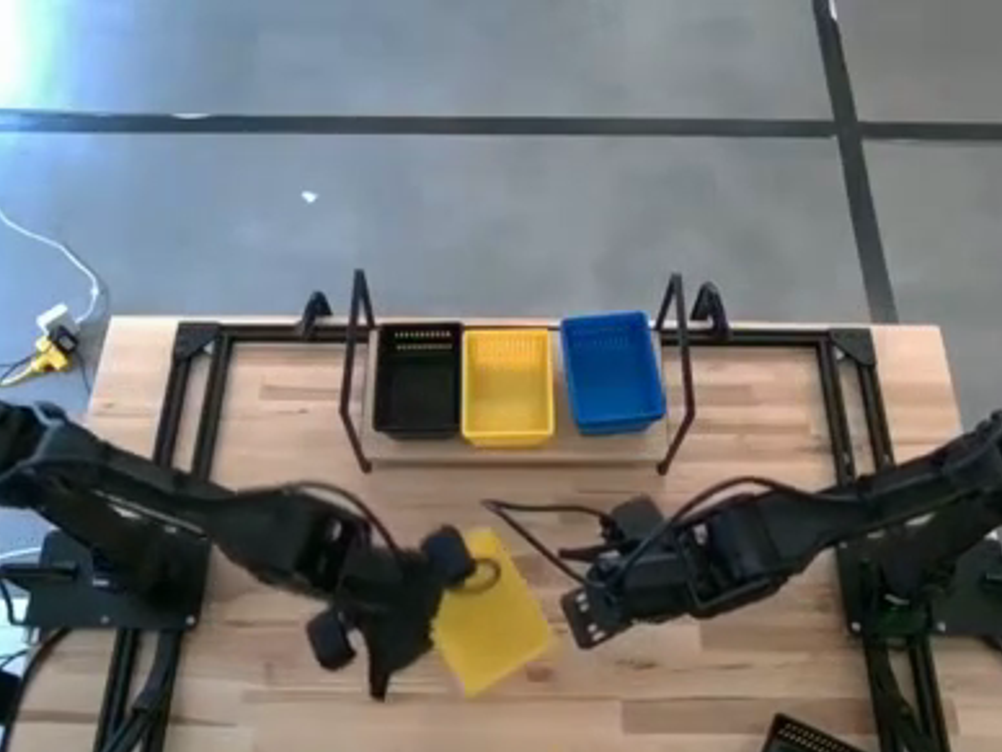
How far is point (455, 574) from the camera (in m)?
0.803
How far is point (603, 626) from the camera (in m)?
0.761
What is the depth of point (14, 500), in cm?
65.9
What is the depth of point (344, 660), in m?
0.823
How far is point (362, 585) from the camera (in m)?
0.702
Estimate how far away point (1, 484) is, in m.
0.669
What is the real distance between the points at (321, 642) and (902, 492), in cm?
55.1
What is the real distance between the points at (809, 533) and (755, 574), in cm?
5.4
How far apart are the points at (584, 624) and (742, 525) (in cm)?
18.8
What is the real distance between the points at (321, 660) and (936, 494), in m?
0.574
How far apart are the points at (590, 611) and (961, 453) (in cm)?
33.4
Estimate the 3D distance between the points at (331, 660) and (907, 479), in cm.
55.0
